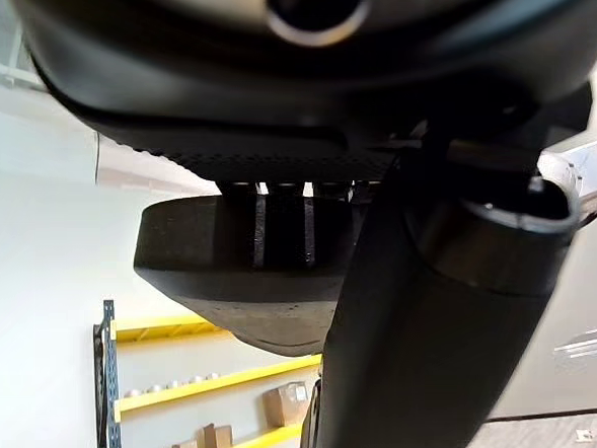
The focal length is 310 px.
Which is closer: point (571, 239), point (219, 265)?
point (571, 239)

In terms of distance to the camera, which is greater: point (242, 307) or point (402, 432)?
point (242, 307)

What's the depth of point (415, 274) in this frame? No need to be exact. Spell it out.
five centimetres

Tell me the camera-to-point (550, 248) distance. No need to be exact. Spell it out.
five centimetres

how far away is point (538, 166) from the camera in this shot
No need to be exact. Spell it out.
six centimetres

